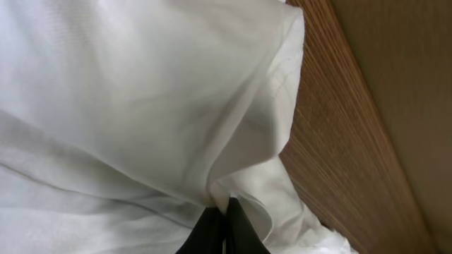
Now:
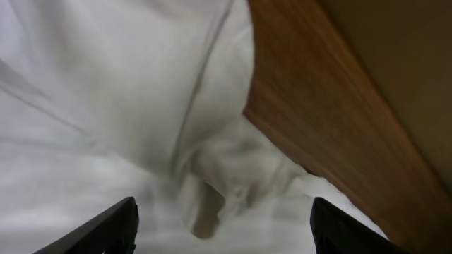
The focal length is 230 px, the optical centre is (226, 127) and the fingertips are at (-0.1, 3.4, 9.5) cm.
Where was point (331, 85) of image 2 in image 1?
[347, 126]
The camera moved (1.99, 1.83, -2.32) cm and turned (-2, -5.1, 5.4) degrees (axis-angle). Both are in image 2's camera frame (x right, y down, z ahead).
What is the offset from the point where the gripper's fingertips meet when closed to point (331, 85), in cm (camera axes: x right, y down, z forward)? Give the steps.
Same point in image 1: (347, 126)
Lens distortion: small
Without the rotation = (347, 126) rotated by (2, 5.1, -5.4) degrees = (374, 105)
Shift in x = 374 - 331 = 43 px
Pixels from centre = 374 - 226 = 148 px
Depth = (focal length × move right - pixels from centre × move ahead) / shift = (230 × 1.99 - 148 × (-2.32)) / 43 = (457.7 - (-343.36)) / 43 = 801.06 / 43 = 18.6 cm
Right of the camera = (x - centre x) × depth / focal length = (331 - 226) × 18.6 / 230 = 8.5 cm
Down from the camera = (y - centre y) × depth / focal length = (85 - 127) × 18.6 / 230 = -3.4 cm
From the fingertips = (right, down, depth) - fingertips = (8.5, -3.4, 18.6) - (-0.1, 3.4, 9.5) = (8.6, -6.8, 9.1) cm
Would the fingertips close on that exact spot? no
